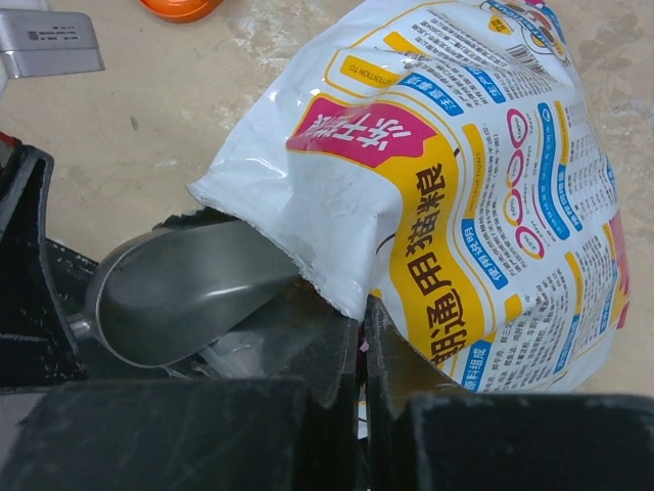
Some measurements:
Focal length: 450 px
<question>Find which of the point at (391, 113) and the point at (54, 237) lies farther from the camera. Reply in plain English.</question>
<answer>The point at (54, 237) is the farther one.</answer>
<question>Do you think the point at (541, 366) or the point at (399, 277) is closer to the camera? Reply in plain English.</question>
<answer>The point at (399, 277) is the nearer one.</answer>
<question>dist the point at (399, 277) to the point at (54, 237)? Use centimeters. Reply in plain English.</question>
<answer>About 42.9 cm apart.</answer>
<question>I'm checking: the point at (465, 28) further than 10 cm from the camera?</question>
<answer>yes</answer>
